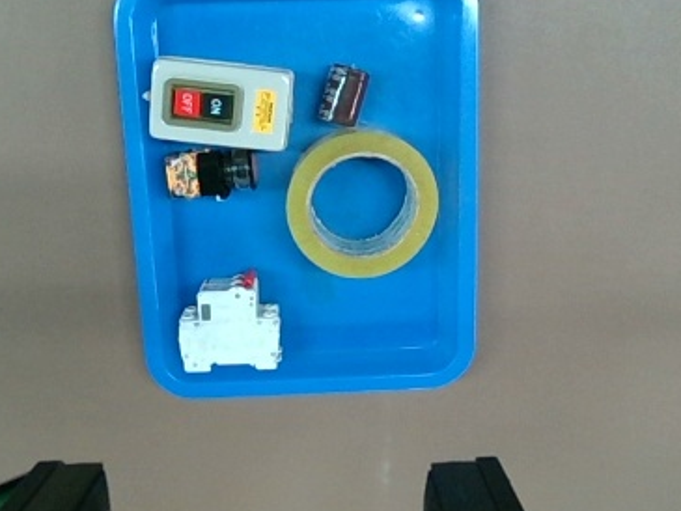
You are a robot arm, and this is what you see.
If one were laid flat on top of the other, which could end up completely hidden from above, the blue tray @ (396, 17) or the tape? Return JSON.
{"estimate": "the tape"}
A case fits the tape snugly. Would there be room to spare if the blue tray @ (396, 17) were put in it instead? Return JSON.
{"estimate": "no"}
